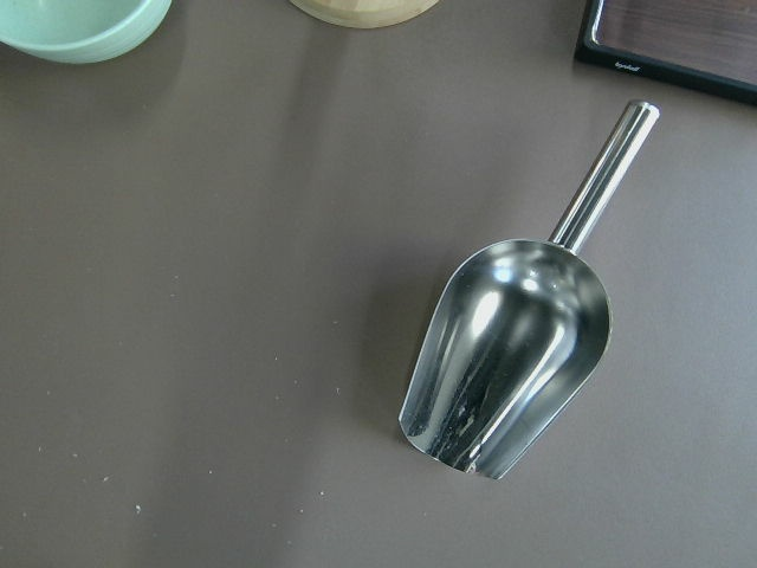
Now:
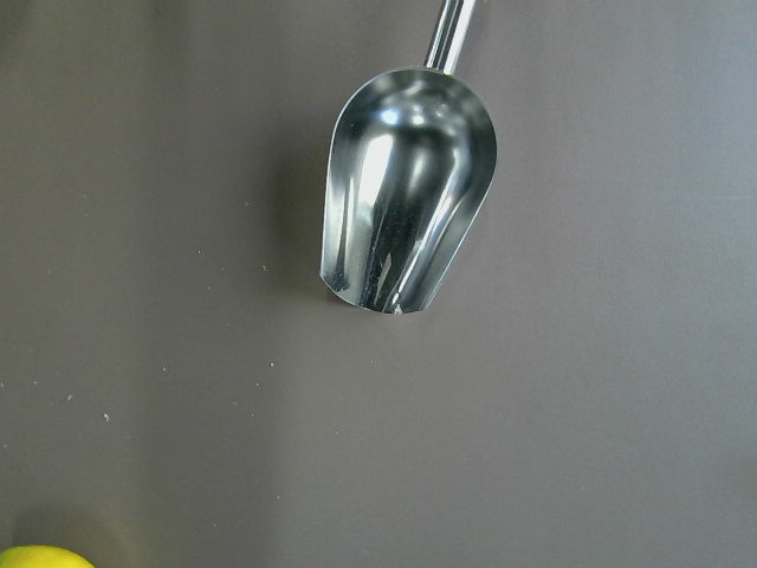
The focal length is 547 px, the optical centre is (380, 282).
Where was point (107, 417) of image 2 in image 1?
[138, 508]
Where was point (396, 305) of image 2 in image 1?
[470, 464]
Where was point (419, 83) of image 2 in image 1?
[539, 252]
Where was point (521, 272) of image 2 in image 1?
[597, 455]
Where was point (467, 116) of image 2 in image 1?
[582, 296]
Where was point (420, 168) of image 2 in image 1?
[523, 332]
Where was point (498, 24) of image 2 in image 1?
[620, 204]
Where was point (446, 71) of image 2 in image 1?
[572, 251]
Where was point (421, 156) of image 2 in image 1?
[527, 321]
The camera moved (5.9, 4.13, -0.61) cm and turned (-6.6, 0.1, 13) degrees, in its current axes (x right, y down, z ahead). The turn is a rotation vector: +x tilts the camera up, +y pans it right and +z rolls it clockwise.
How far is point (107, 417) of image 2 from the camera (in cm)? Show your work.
Same point in image 1: (138, 508)
Lens distortion: small
Without the rotation = (138, 508) rotated by (6.6, -0.1, -13) degrees = (195, 484)
Parallax in x = 195 - 107 = 88 px
Pixels from centre = 195 - 380 = -185 px
Depth = (focal length · move right - pixels from centre · move ahead) / parallax = (547 · 5.9 - (-185) · (-0.61)) / 88 = (3227.3 - 112.85) / 88 = 3114.45 / 88 = 35.4 cm
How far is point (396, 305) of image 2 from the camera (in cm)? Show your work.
Same point in image 1: (470, 464)
Lens distortion: small
Without the rotation = (470, 464) rotated by (6.6, -0.1, -13) degrees = (497, 373)
Parallax in x = 497 - 396 = 101 px
Pixels from centre = 497 - 380 = 117 px
Depth = (focal length · move right - pixels from centre · move ahead) / parallax = (547 · 5.9 - 117 · (-0.61)) / 101 = (3227.3 - (-71.37)) / 101 = 3298.67 / 101 = 32.7 cm
